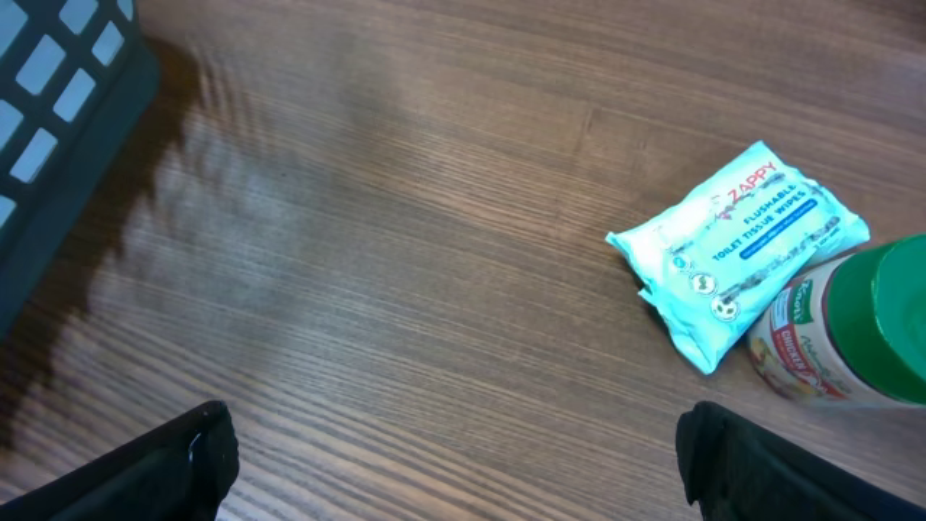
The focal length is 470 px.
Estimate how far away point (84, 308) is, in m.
0.26
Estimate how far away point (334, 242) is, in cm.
27.3
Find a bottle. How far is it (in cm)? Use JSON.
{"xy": [837, 335], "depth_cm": 19.0}
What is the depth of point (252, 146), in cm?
29.1
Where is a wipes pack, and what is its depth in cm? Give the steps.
Location: (760, 223)
Edges: (655, 306), (807, 178)
Span in pixels = √((807 − 655)² + (306 − 178)²) = 199 px
Actual span ≈ 10.7 cm
Distance from the camera = focal length × actual span ÷ span in pixels = 470 × 10.7 ÷ 199 = 25.3 cm
